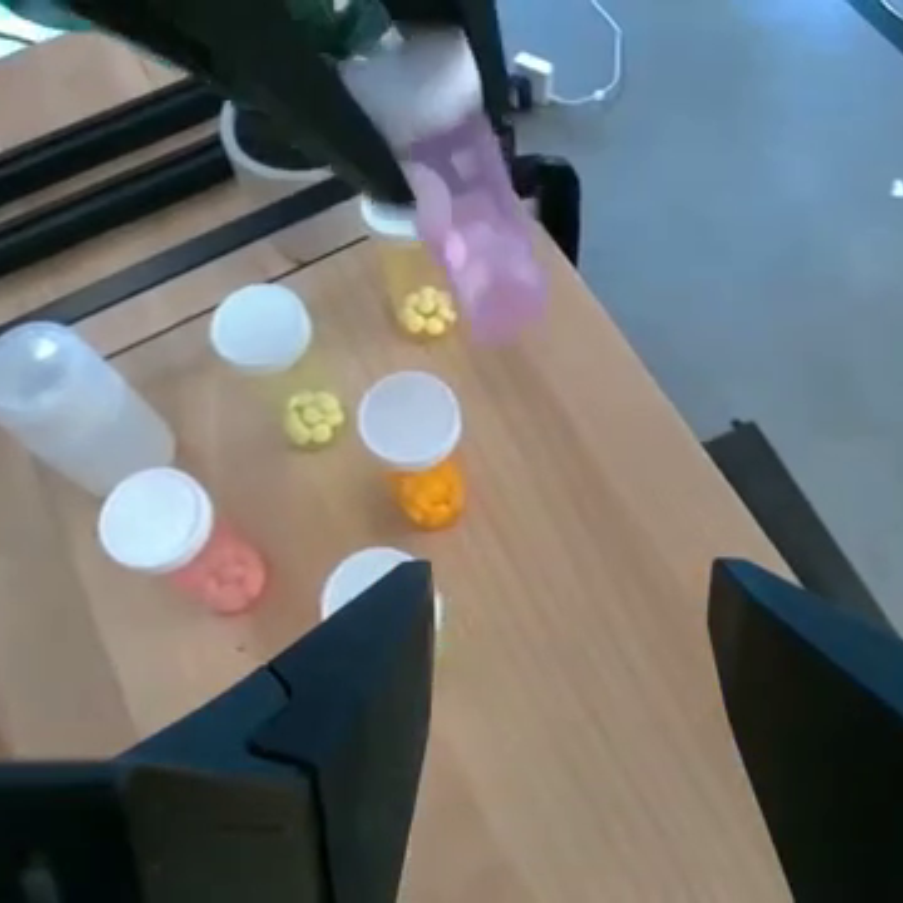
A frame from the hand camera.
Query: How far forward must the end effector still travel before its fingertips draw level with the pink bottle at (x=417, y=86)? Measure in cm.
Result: 9.3 cm
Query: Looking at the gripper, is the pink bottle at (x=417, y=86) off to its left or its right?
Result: Left
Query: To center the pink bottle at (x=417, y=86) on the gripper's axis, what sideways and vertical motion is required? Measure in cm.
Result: Left by 3.0 cm / up by 6.8 cm
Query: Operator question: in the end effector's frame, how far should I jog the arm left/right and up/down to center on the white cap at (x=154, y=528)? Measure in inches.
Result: Left by 3.8 in / down by 1.2 in
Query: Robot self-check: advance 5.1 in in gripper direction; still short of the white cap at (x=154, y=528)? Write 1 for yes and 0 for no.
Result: 0
